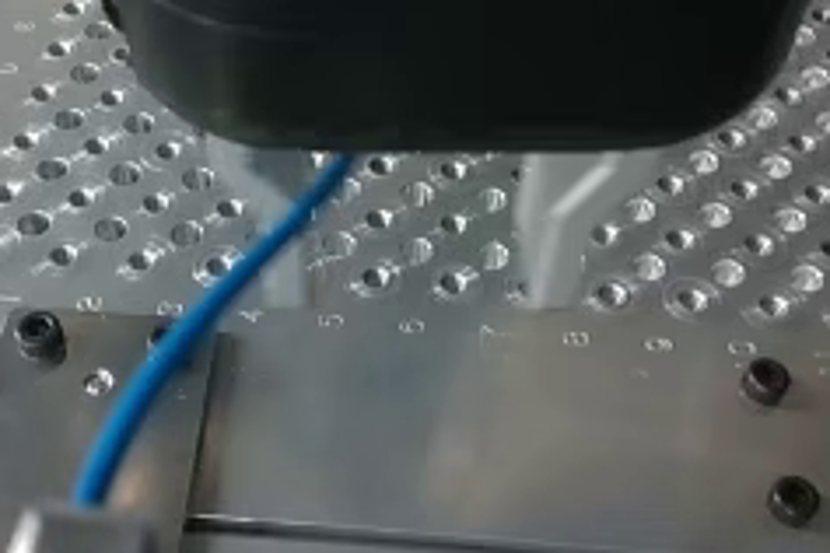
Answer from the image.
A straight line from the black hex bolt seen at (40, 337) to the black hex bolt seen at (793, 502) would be 6.8 inches long.
